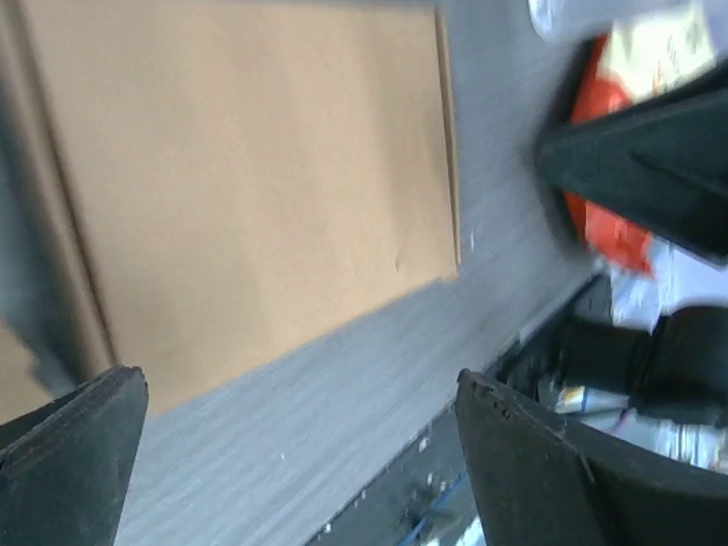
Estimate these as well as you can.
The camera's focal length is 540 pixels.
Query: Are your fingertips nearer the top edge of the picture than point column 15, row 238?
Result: No.
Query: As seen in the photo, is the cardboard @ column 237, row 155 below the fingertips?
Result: No.
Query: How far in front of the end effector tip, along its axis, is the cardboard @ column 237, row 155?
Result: The approach-axis offset between the TCP and the cardboard @ column 237, row 155 is 8.8 cm.
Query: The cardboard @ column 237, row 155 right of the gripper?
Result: No
